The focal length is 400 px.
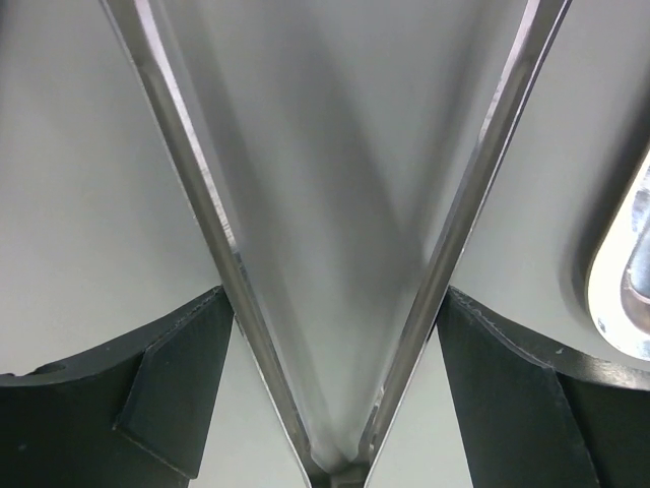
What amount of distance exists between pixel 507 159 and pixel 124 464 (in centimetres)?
13.7

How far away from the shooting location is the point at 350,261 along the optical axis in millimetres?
150

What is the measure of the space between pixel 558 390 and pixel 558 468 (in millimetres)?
14

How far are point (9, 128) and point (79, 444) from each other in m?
0.124

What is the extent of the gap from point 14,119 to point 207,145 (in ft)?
0.218

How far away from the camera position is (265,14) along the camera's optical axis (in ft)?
0.398

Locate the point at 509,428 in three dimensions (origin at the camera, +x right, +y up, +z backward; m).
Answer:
(0.039, -0.040, -0.087)

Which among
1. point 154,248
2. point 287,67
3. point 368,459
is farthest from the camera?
point 368,459

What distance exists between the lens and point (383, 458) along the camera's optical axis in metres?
0.186

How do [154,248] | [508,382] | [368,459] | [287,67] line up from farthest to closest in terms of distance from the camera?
[368,459] > [154,248] > [287,67] > [508,382]

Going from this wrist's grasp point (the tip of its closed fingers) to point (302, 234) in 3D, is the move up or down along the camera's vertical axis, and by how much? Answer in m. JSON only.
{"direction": "up", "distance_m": 0.023}

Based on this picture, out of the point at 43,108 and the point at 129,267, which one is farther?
the point at 129,267

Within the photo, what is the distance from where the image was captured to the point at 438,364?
0.545 ft

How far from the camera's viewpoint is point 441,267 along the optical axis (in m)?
0.144

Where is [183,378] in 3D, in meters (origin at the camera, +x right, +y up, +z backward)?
(-0.038, -0.035, -0.102)

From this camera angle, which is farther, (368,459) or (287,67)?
(368,459)

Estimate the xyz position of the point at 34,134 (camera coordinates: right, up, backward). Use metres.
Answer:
(-0.103, 0.038, -0.136)

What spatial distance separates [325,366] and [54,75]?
0.144 metres

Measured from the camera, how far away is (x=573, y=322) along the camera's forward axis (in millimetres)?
157

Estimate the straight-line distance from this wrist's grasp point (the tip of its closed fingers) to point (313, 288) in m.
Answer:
0.010

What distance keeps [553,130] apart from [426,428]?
13.4 centimetres

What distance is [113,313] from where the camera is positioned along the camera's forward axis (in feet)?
0.528

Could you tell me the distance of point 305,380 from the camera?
0.171 metres

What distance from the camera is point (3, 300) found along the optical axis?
0.160 metres

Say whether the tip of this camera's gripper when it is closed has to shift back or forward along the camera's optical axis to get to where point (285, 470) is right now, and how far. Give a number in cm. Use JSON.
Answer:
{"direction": "forward", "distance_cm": 4.1}

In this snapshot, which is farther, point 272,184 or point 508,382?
point 272,184

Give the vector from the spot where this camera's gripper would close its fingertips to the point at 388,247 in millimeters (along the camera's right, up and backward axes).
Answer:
(21, 18, 1)
